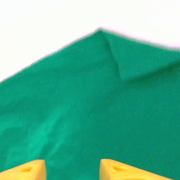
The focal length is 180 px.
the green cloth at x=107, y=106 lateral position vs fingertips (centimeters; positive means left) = -4
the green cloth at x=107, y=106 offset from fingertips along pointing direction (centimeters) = 11
